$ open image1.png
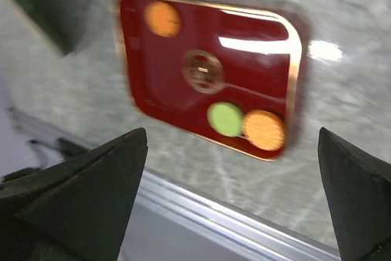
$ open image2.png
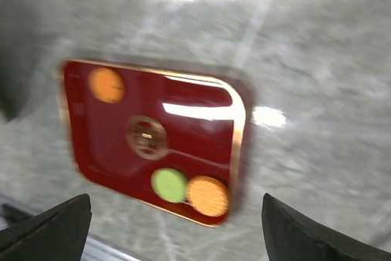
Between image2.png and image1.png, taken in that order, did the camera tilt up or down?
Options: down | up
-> down
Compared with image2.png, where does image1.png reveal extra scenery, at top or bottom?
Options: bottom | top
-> bottom
